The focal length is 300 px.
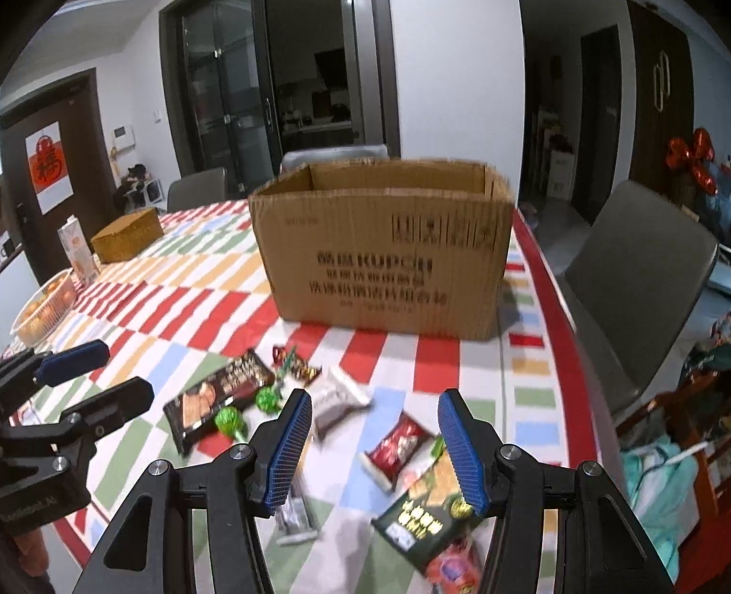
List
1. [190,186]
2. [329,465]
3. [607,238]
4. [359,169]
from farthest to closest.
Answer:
[190,186]
[607,238]
[359,169]
[329,465]

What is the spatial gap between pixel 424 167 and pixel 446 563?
1.236 ft

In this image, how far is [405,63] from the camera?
3.407 ft

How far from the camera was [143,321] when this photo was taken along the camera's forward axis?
0.38 meters

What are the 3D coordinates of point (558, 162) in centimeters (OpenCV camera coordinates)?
(215.4, -157.3, 256.9)

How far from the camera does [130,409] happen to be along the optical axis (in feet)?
0.33

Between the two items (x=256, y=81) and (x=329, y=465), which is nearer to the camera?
(x=329, y=465)

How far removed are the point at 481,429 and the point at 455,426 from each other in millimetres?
10

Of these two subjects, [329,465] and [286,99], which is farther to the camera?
[286,99]

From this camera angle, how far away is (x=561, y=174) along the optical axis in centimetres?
264.0

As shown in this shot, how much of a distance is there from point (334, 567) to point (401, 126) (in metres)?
1.51

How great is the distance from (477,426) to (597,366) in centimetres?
65.0

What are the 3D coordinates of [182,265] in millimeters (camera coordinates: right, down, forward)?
(-369, -68, 513)

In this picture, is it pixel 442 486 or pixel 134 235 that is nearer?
pixel 442 486

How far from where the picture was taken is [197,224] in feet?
2.37

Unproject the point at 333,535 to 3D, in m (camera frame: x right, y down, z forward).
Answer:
(-0.023, 0.161, 0.152)

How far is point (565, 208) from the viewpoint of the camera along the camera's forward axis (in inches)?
104.16

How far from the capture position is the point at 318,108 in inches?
129.26

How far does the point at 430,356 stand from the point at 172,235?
2.560 feet

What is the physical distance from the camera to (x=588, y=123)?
6.792 feet

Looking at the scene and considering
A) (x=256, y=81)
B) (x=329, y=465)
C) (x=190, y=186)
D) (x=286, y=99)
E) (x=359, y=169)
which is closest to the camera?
(x=329, y=465)

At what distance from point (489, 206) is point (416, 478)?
20.6 cm

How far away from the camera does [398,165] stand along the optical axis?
33.1 centimetres
